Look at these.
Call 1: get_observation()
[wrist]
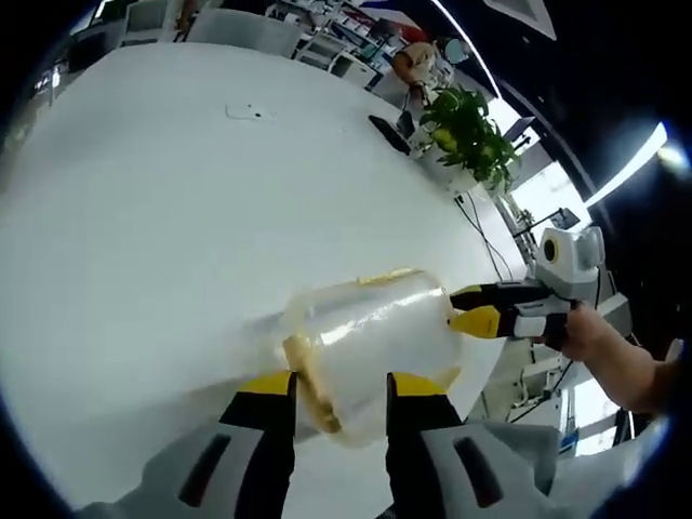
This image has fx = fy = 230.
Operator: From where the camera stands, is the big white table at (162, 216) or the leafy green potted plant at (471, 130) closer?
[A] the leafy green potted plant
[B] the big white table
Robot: B
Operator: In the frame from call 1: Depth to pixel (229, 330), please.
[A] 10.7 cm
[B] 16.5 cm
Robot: B
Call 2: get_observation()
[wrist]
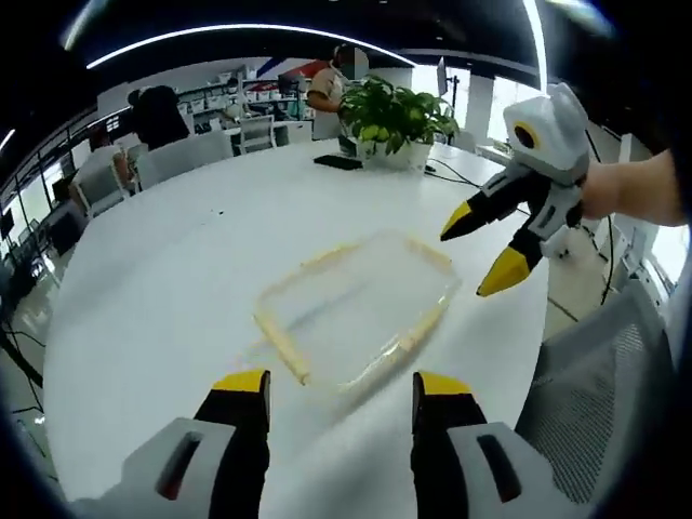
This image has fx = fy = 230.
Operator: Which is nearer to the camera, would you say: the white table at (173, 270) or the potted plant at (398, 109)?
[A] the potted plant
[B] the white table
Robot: B
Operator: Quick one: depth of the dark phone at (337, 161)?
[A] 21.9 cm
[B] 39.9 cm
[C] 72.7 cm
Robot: C
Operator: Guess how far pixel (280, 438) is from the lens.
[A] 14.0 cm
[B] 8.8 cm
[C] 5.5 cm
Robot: A
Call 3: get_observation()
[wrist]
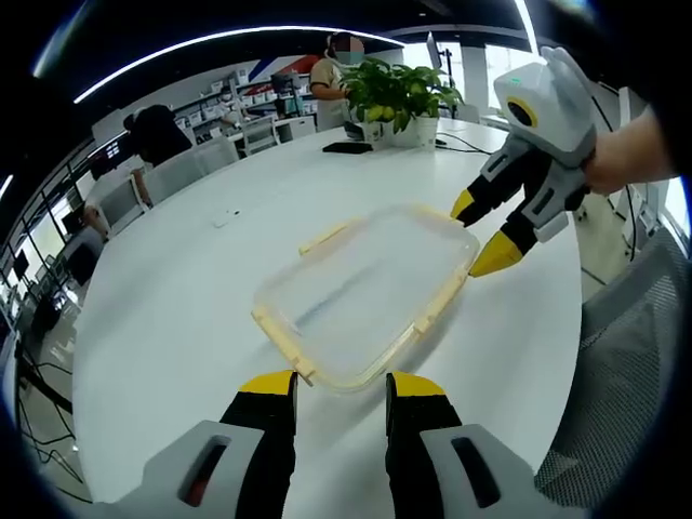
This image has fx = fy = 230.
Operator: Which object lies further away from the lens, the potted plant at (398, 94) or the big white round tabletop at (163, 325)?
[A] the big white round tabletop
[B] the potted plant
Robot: B
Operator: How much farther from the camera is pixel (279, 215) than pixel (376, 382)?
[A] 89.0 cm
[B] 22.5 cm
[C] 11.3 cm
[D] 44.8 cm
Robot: B
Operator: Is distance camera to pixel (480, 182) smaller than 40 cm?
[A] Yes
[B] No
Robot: A
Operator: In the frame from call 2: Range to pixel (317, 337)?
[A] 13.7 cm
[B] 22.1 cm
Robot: B
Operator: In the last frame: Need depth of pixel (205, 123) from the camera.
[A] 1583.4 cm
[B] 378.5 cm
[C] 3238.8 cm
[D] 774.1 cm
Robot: B
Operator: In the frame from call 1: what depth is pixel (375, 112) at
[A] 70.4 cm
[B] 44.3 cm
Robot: A
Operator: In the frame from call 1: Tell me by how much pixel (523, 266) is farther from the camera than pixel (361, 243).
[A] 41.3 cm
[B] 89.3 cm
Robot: B
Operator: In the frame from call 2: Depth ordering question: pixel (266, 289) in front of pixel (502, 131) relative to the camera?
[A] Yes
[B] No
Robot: A
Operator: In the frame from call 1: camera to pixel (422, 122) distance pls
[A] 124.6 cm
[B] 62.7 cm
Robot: B
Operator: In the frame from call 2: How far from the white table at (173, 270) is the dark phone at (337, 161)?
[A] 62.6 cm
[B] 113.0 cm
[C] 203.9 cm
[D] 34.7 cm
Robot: A
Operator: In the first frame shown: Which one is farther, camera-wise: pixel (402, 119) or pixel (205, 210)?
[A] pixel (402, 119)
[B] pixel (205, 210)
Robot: A
